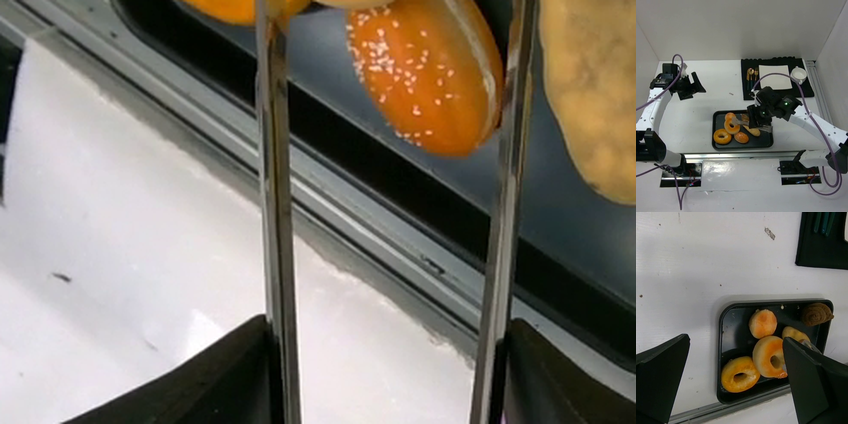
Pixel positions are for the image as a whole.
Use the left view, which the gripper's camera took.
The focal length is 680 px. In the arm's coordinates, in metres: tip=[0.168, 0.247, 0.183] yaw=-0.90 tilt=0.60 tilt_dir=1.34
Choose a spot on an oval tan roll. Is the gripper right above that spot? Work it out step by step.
Oval tan roll: pixel (631, 9)
Spot straight below the gripper: (554, 144)
Error right in the picture ≈ 0.030 m
Error up in the picture ≈ 0.058 m
Picture right, in the arm's axes = (cos(yaw), sin(yaw)) = (cos(-0.90), sin(-0.90)) = (0.622, -0.783)
Picture up, in the arm's axes = (-sin(yaw), cos(yaw)) = (0.783, 0.622)
Move = error right × picture right + error up × picture up = 0.030 × (0.622, -0.783) + 0.058 × (0.783, 0.622) = (0.064, 0.013) m
New position = tip + move = (0.168, 0.247) + (0.064, 0.013) = (0.232, 0.260) m
Length of the move = √(0.064² + 0.013²) = 0.065 m
Lined up (within 0.02 m)? 0.065 ≥ 0.02, so no
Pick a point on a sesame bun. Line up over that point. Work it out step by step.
Sesame bun: pixel (429, 62)
Spot straight below the gripper: (554, 144)
Error right in the picture ≈ -0.040 m
Error up in the picture ≈ 0.038 m
Picture right, in the arm's axes = (cos(yaw), sin(yaw)) = (cos(-0.90), sin(-0.90)) = (0.622, -0.783)
Picture up, in the arm's axes = (-sin(yaw), cos(yaw)) = (0.783, 0.622)
Move = error right × picture right + error up × picture up = -0.040 × (0.622, -0.783) + 0.038 × (0.783, 0.622) = (0.005, 0.055) m
New position = tip + move = (0.168, 0.247) + (0.005, 0.055) = (0.173, 0.302) m
Length of the move = √(0.005² + 0.055²) = 0.055 m
Lined up before moving (within 0.02 m)? 0.055 ≥ 0.02, so no
